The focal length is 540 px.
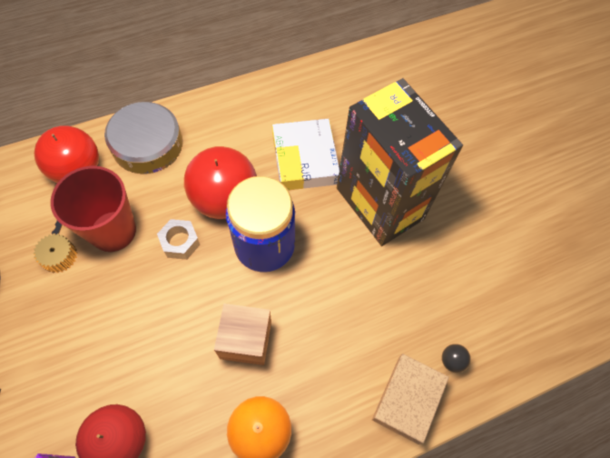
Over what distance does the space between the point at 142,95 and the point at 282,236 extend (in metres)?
1.40

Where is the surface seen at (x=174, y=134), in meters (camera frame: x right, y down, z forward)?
(-0.152, -0.111, 0.637)

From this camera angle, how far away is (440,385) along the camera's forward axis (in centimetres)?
53.3

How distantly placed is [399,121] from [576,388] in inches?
48.19

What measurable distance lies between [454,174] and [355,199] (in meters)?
0.14

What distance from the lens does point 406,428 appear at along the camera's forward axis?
1.693 feet

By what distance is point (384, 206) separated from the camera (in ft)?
1.82

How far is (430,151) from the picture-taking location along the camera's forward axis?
19.13 inches

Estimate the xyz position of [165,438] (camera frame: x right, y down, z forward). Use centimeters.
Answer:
(-13.6, 20.4, 53.2)

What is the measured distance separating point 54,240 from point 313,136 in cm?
31.3

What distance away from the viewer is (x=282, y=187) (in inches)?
20.88

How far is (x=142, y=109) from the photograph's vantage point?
64.9cm

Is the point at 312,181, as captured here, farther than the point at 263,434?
Yes

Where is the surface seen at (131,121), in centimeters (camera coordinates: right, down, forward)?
(-20.4, -12.6, 64.2)

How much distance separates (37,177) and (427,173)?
454 mm

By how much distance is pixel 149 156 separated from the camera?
62.3 cm

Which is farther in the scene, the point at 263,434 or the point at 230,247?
the point at 230,247

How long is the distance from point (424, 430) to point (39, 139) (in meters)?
0.51

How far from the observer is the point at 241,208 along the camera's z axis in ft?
1.71

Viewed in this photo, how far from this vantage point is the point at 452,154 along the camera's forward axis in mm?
493
